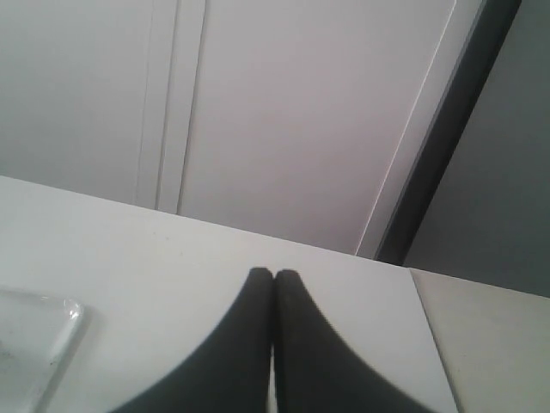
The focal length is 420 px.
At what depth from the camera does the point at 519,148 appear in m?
0.973

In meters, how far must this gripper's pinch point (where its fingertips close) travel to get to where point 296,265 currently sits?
0.580

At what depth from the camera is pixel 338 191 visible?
3.865 feet

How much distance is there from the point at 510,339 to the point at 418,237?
19.40 inches

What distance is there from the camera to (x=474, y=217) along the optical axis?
41.81 inches

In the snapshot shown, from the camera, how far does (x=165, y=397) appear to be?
6.0 centimetres

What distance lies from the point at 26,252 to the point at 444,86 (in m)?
0.926

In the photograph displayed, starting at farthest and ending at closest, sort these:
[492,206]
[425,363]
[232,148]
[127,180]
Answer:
[127,180]
[232,148]
[492,206]
[425,363]

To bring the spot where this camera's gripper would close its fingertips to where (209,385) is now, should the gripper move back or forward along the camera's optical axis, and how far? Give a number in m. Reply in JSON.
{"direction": "back", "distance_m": 0.056}

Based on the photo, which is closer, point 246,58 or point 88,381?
point 88,381

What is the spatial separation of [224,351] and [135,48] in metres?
1.119

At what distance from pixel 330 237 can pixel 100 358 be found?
860mm

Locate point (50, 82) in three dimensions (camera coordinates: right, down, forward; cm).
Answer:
(-59.0, -28.1, 112.8)

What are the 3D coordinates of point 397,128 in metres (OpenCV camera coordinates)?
(0.314, -0.153, 1.080)

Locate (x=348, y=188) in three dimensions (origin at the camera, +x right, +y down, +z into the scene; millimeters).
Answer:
(206, 0, 1170)

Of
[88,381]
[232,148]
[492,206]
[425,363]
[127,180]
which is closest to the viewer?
[88,381]

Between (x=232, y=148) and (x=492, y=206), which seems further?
(x=232, y=148)

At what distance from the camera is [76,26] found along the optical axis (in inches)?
41.69

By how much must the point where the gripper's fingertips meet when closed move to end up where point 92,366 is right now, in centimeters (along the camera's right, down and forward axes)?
(-19.4, 15.8, 33.9)

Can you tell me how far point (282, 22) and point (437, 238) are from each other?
0.674 meters

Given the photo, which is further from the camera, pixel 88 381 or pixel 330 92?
pixel 330 92

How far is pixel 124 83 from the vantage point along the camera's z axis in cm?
111.3

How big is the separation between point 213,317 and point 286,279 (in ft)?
1.561

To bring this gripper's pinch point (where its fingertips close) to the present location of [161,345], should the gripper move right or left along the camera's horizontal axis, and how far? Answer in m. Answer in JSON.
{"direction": "left", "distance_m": 0.131}

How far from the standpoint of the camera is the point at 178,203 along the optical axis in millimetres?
1261

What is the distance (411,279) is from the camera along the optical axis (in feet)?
2.394

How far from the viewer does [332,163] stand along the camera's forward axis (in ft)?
3.754
